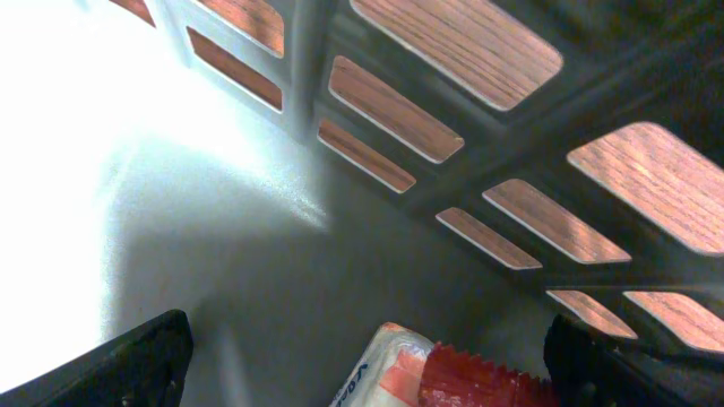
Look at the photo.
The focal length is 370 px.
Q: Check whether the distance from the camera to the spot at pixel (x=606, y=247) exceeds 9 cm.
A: No.
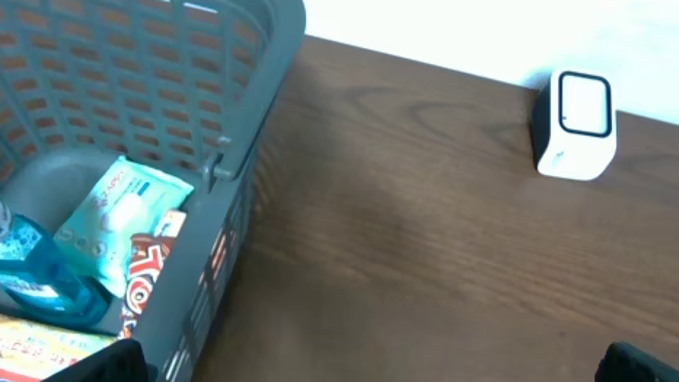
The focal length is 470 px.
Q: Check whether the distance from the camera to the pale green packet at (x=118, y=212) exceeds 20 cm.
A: Yes.
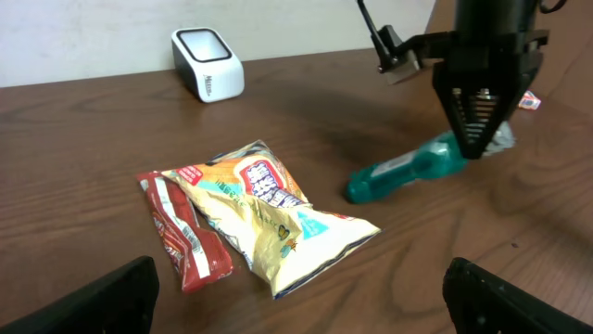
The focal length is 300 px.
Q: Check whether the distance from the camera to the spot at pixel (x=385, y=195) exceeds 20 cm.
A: Yes.
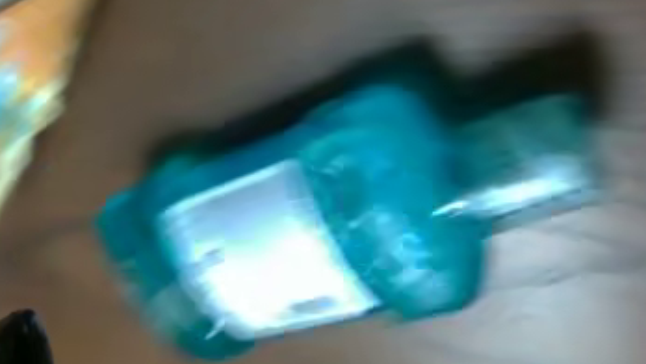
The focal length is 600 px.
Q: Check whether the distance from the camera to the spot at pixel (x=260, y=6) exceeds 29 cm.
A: No.
